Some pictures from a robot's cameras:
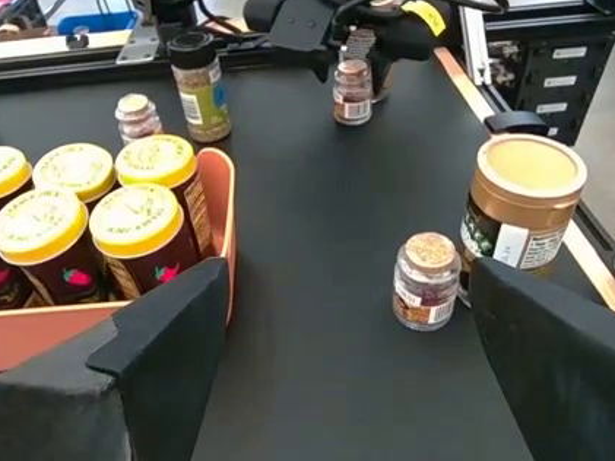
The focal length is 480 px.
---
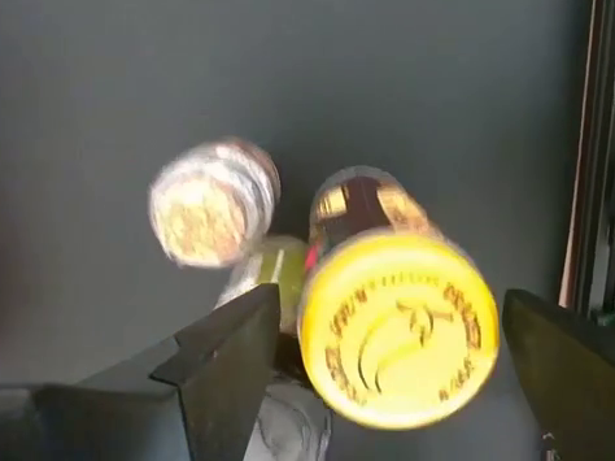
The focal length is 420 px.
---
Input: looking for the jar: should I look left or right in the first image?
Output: right
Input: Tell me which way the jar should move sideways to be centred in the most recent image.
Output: right
